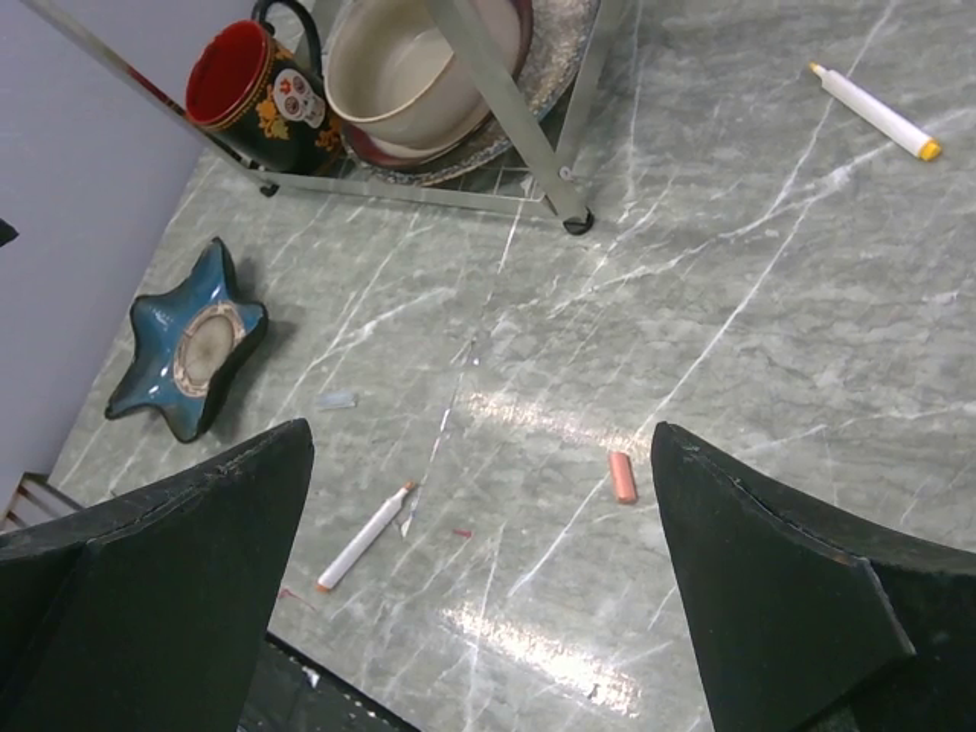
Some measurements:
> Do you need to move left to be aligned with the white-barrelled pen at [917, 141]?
No.
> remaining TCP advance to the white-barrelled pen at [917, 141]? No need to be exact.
0.26 m.
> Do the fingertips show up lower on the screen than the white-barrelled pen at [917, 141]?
Yes.
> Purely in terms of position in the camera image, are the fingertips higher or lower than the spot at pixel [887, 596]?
Higher.
